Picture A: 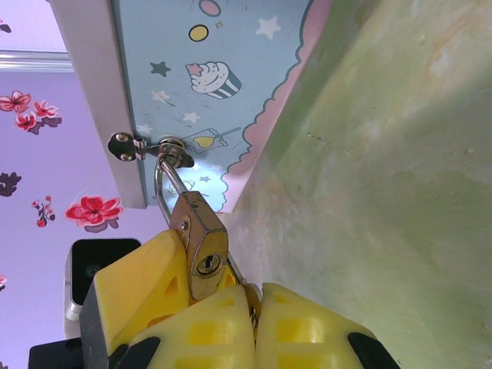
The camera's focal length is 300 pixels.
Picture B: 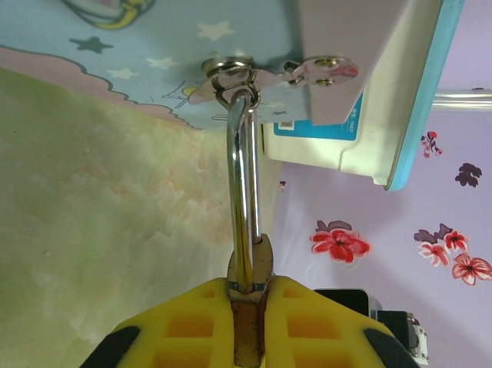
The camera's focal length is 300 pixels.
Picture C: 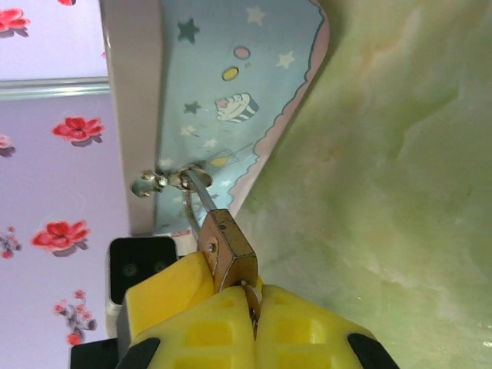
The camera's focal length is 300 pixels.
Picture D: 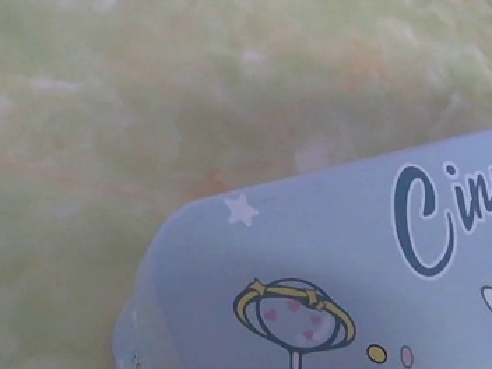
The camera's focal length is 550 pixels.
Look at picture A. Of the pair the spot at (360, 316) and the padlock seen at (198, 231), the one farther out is the spot at (360, 316).
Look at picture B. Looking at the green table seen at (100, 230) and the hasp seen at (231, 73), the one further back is the green table.
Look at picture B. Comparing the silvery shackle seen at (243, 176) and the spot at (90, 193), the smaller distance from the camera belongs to the silvery shackle seen at (243, 176).
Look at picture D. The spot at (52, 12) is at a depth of nineteen centimetres.
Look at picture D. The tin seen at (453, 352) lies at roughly ten centimetres from the camera.
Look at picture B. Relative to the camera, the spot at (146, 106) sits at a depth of eleven centimetres.
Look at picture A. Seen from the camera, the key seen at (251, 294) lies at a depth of eight centimetres.
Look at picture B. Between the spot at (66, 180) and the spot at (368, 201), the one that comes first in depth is the spot at (66, 180).
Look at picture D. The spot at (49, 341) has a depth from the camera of fifteen centimetres.
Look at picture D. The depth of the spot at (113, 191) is seventeen centimetres.
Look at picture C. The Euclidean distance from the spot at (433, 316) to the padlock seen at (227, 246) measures eight centimetres.
